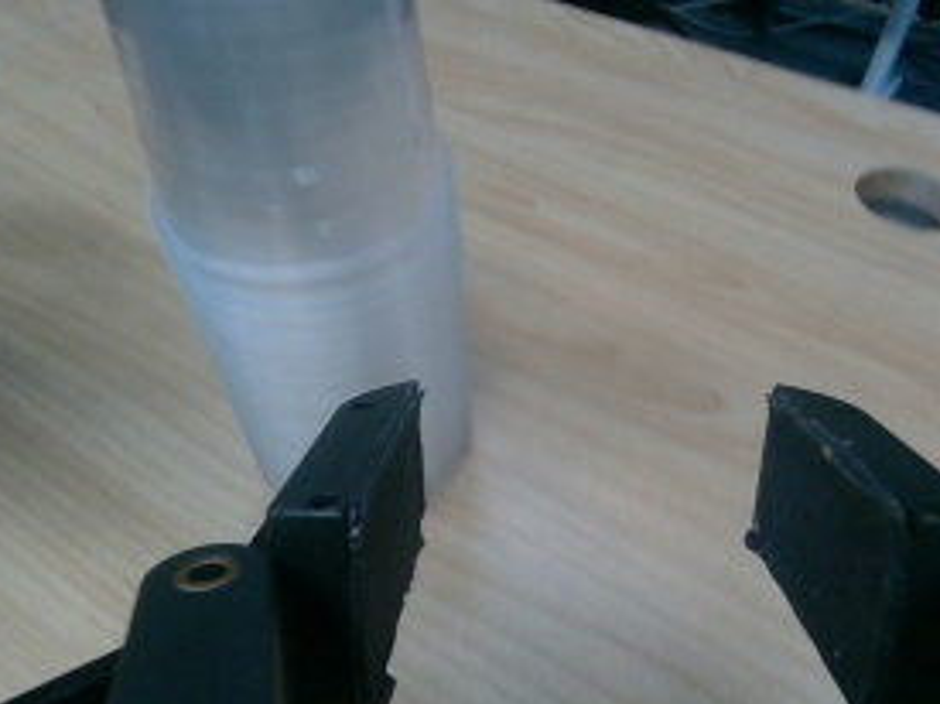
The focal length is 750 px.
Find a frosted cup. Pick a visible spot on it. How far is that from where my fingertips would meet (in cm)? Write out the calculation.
Where the fingertips would meet: pixel (577, 452), depth: about 11.2 cm
Frosted cup: pixel (305, 203), depth: about 14.6 cm
Ahead = object depth - fingertip depth = 14.6 - 11.2 = 3.4 cm
Right of the fingertips: about -5.1 cm
Down from the fingertips: about -4.7 cm
Straight-line distance = sqrt(ahead^2 + right^2 + down^2) = sqrt(3.4^2 + (-5.1)^2 + (-4.7)^2) = 7.7 cm
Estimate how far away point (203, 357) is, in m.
0.269
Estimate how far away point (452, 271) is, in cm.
18.7
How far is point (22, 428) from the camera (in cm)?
24.7
